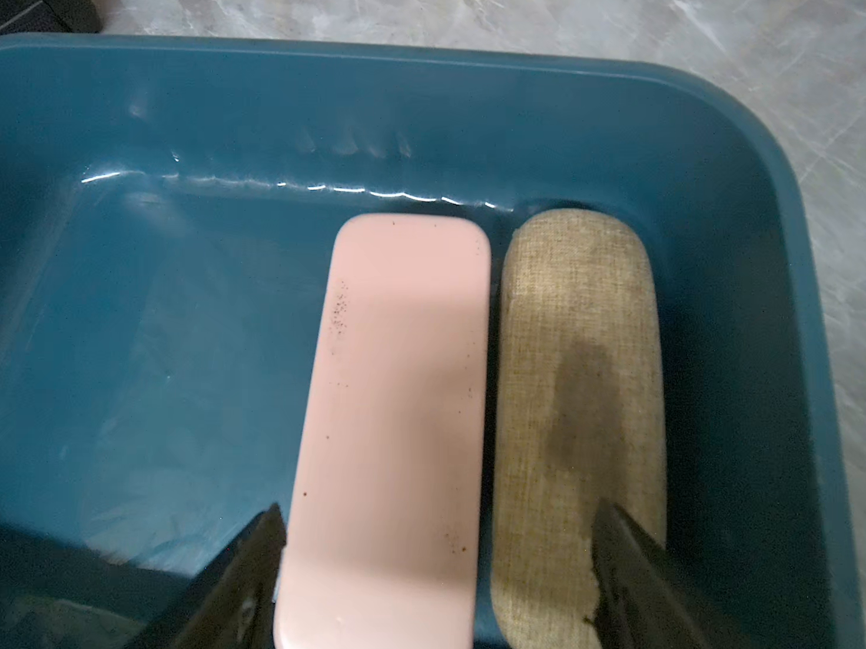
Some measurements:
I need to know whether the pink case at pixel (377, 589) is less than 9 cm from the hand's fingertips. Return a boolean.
True
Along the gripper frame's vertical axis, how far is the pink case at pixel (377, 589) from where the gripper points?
5.3 cm down
